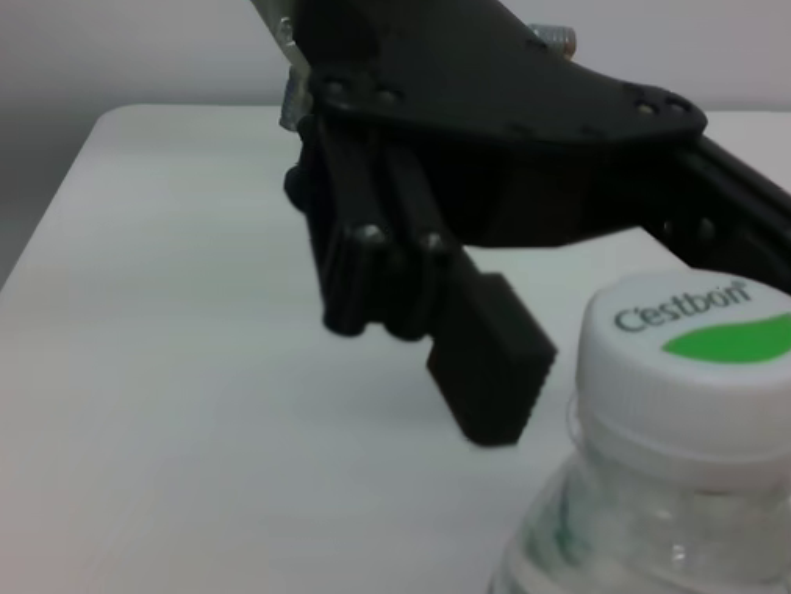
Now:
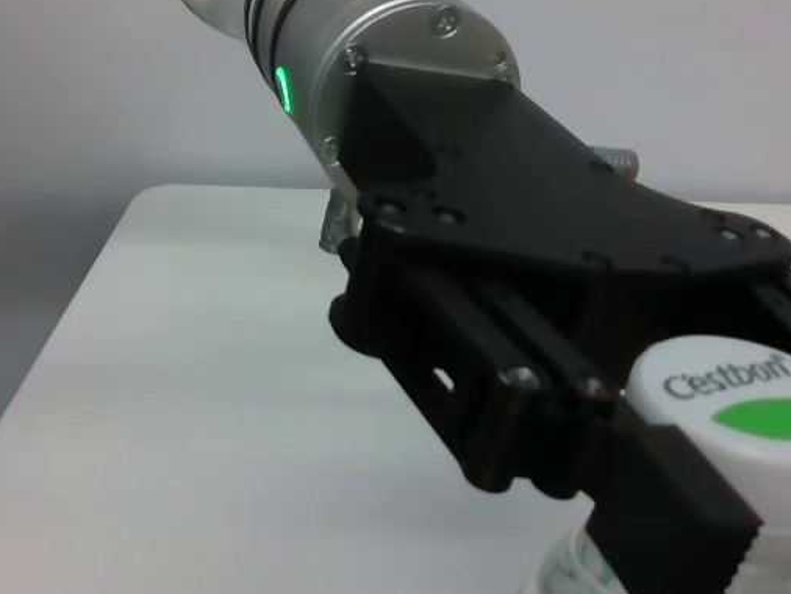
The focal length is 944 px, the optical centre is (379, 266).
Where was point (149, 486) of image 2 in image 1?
[124, 388]
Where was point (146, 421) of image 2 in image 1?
[119, 328]
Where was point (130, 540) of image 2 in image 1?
[108, 436]
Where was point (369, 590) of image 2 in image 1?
[339, 474]
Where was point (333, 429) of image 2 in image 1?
[303, 330]
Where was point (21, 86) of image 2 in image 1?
out of view
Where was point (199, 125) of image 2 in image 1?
[162, 40]
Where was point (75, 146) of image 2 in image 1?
[37, 64]
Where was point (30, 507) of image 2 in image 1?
[9, 409]
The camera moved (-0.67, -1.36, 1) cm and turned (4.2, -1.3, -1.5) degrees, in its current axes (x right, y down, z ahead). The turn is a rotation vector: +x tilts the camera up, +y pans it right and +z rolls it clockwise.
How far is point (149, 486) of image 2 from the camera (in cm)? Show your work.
In image 1: (124, 388)
Lens distortion: small
Corrected for the turn = (124, 388) rotated by (-4.2, 1.3, 1.5) degrees = (140, 452)
Disparity in y = 452 - 486 = -34 px
Pixels from centre = 452 - 266 = 186 px
Depth = (focal length * move down - pixels from centre * move ahead) / disparity = (944 * (-1.36) - 186 * 1) / (-34) = (-1283.84 - 186) / (-34) = -1469.84 / (-34) = 43.2 cm
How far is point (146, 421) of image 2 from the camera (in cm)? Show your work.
In image 1: (119, 328)
Lens distortion: small
Corrected for the turn = (119, 328) rotated by (-4.2, 1.3, 1.5) degrees = (138, 391)
Disparity in y = 391 - 421 = -30 px
Pixels from centre = 391 - 266 = 125 px
Depth = (focal length * move down - pixels from centre * move ahead) / disparity = (944 * (-1.36) - 125 * 1) / (-30) = (-1283.84 - 125) / (-30) = -1408.84 / (-30) = 47.0 cm
